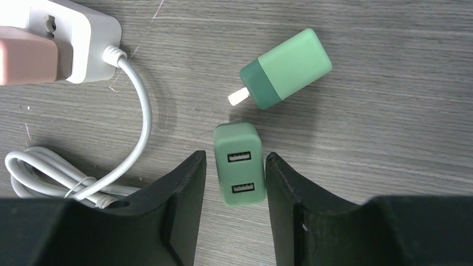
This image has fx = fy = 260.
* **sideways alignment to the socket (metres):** 0.14 to the left
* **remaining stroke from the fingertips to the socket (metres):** 0.09
